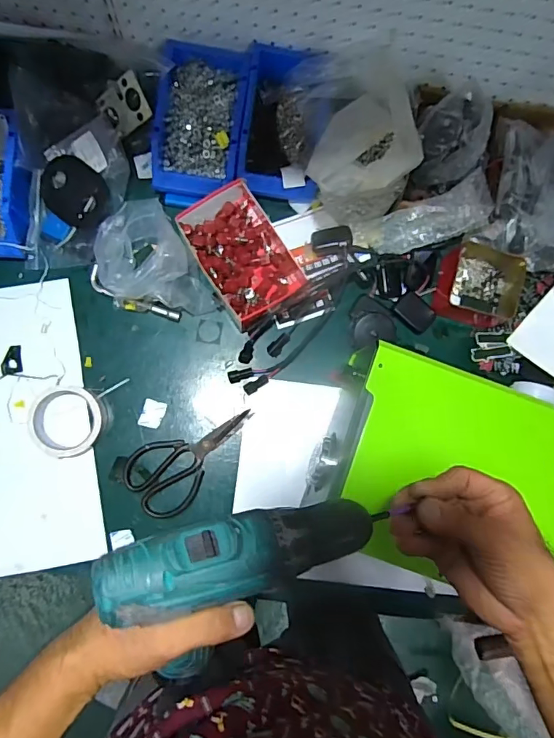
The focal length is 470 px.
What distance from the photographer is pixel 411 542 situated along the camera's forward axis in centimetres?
34.2

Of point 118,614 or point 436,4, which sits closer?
point 118,614

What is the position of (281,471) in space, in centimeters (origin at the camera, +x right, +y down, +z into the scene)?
(0.5, 15.0, 67.4)

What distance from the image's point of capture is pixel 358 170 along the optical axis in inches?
20.01

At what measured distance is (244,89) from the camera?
0.630 meters

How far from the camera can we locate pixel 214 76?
25.48 inches

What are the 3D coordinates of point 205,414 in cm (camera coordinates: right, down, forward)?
(-10.2, 6.5, 65.2)

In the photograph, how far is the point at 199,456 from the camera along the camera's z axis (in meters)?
0.642

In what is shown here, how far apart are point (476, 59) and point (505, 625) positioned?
658 millimetres

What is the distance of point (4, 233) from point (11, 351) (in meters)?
0.165

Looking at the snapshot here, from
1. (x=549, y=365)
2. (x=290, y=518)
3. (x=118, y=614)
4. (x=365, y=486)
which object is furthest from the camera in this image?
(x=549, y=365)

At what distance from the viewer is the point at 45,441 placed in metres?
0.608

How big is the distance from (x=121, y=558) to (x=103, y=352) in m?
0.434

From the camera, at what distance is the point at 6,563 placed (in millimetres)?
599

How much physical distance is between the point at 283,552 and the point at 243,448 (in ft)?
1.191

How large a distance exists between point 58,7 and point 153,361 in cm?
48.5

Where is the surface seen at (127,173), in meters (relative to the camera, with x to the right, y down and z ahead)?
(-0.212, -0.274, 0.654)

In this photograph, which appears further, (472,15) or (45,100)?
(45,100)

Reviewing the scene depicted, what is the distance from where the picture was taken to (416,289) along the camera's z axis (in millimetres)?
687

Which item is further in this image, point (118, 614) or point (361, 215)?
point (361, 215)

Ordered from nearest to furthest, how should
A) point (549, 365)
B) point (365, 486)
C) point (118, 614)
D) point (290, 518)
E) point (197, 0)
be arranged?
1. point (118, 614)
2. point (290, 518)
3. point (365, 486)
4. point (197, 0)
5. point (549, 365)

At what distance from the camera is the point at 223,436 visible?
2.129ft

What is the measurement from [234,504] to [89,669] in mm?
357
